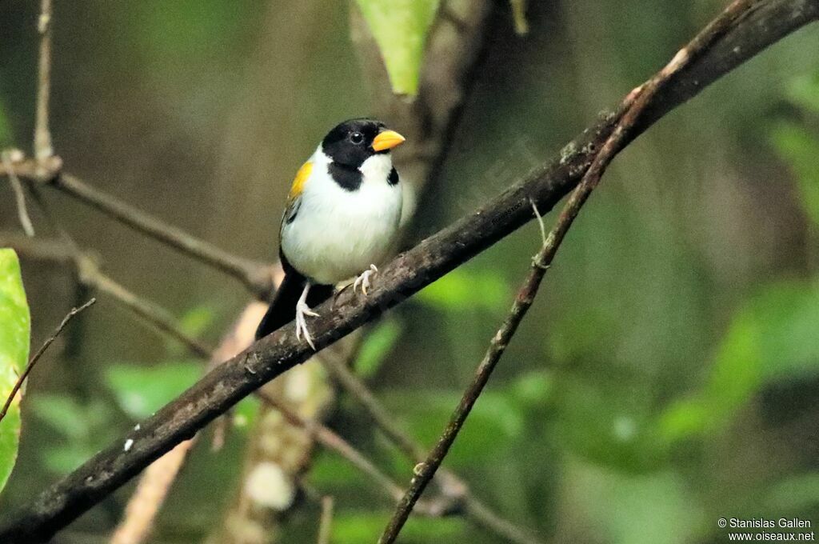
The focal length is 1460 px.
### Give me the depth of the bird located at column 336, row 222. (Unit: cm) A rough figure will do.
The camera is 70 cm from the bird located at column 336, row 222.

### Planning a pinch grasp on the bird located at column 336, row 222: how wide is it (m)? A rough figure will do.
It measures about 0.06 m.

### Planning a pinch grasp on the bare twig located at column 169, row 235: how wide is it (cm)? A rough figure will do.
Close to 1 cm.

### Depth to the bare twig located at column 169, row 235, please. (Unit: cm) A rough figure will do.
The camera is 76 cm from the bare twig located at column 169, row 235.

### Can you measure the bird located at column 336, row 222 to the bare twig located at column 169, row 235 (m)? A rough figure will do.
I get 0.11 m.

